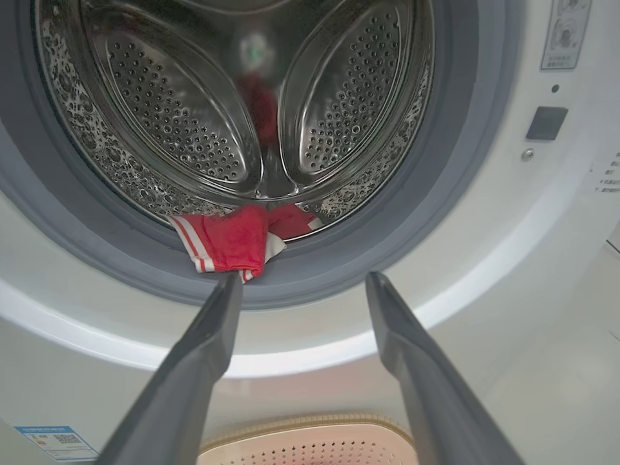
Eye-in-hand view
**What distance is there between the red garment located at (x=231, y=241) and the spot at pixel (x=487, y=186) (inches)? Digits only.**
7.1

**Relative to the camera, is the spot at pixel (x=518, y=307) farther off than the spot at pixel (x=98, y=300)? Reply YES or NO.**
YES

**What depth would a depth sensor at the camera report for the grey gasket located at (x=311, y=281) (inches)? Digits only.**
9.8

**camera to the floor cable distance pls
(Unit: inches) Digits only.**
no floor cable in this image

